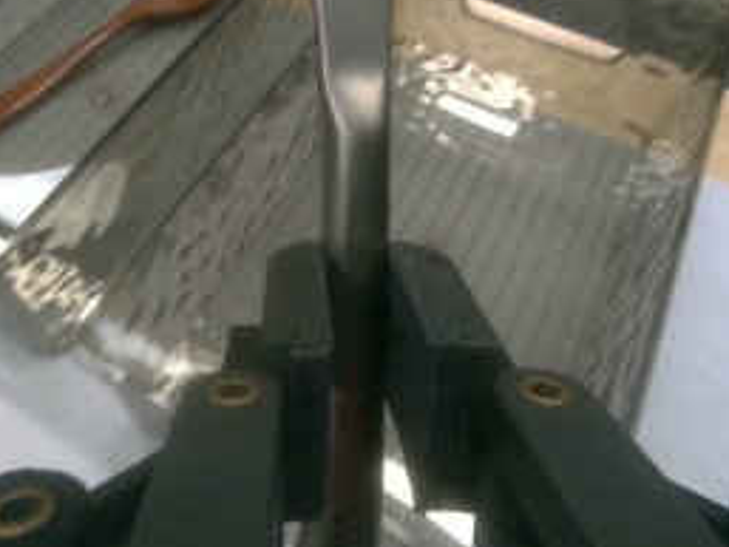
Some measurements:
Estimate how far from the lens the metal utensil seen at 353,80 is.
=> 0.089 m
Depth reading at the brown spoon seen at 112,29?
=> 0.326 m
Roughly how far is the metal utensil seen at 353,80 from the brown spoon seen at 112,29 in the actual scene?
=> 0.294 m
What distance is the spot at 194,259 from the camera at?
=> 0.229 m
